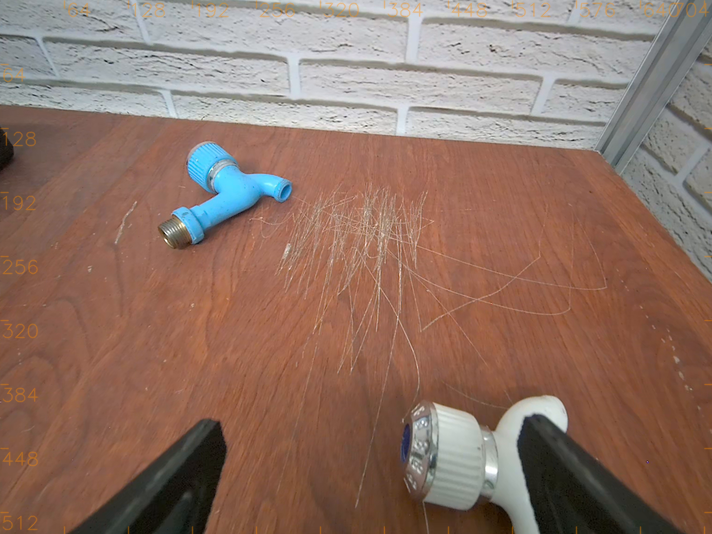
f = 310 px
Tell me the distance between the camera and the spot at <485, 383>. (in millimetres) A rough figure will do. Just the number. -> 184
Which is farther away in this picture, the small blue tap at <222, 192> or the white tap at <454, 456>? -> small blue tap
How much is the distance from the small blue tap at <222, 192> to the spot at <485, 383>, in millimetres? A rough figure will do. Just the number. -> 234
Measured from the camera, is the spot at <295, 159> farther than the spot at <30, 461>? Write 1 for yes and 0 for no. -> 1
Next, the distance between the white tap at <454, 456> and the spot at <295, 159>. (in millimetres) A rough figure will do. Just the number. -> 306
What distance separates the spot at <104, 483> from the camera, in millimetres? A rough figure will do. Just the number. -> 156
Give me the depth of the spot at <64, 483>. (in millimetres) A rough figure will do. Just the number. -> 157
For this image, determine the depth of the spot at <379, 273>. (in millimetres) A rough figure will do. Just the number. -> 239
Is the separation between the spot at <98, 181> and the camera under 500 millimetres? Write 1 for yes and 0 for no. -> 1
